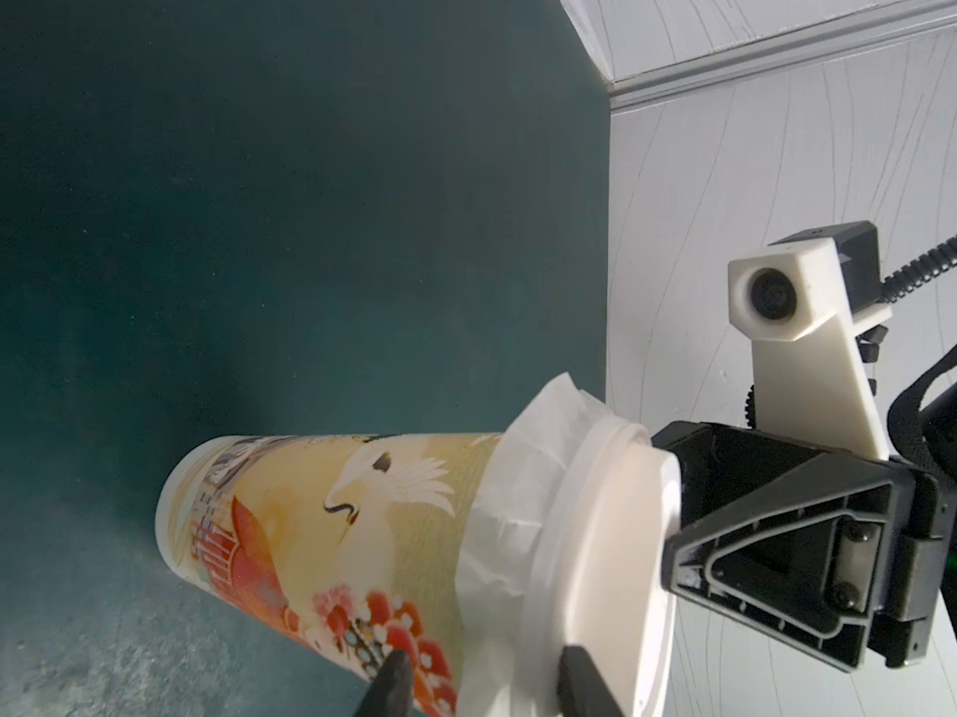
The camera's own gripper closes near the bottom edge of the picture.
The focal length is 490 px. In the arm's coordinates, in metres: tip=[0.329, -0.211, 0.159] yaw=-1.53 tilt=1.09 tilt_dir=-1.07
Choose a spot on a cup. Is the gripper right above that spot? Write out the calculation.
Cup: pixel (317, 530)
Going straight down, the gripper lands at: (485, 686)
Error right in the image ≈ 0.012 m, ignoring height (the point only appears left of the landing spot because of the viewpoint)
Error up in the image ≈ 0.018 m
Image right, in the arm's axes = (cos(yaw), sin(yaw)) = (cos(-1.53), sin(-1.53)) = (0.041, -0.999)
Image up, in the arm's axes = (-sin(yaw), cos(yaw)) = (0.999, 0.041)
Move = error right × image right + error up × image up = 0.012 × (0.041, -0.999) + 0.018 × (0.999, 0.041) = (0.018, -0.011) m
Goal = tip + move = (0.329, -0.211) + (0.018, -0.011) = (0.347, -0.222) m
Distance to move = √(0.018² + (-0.011)²) = 0.021 m
Lined up (within 0.02 m)? 0.021 ≥ 0.02, so no
